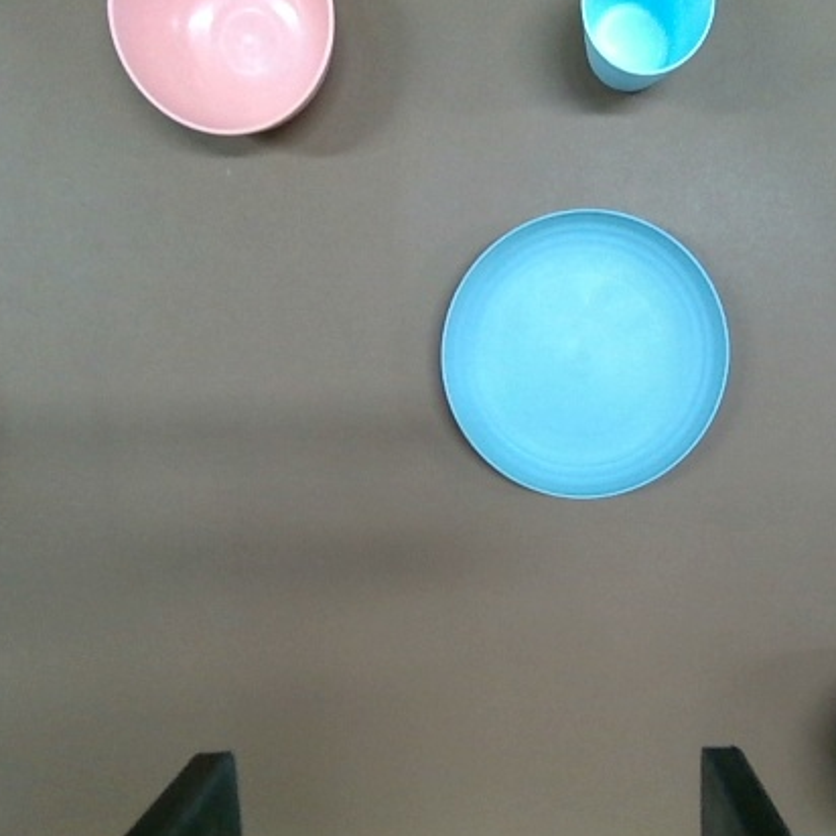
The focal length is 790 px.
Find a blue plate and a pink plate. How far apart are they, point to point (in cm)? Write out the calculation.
Blue plate: pixel (585, 333), depth ≈ 55.8 cm
Pink plate: pixel (228, 59), depth ≈ 51.7 cm
Difference across the image ≈ 29.7 cm
Depth difference = 55.8 - 51.7 = 4.1 cm
Total distance = √(difference across the image² + depth difference²) = √(29.7² + 4.1²) = 30.0 cm
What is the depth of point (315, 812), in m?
0.64
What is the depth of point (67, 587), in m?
0.60
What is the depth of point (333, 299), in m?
0.56
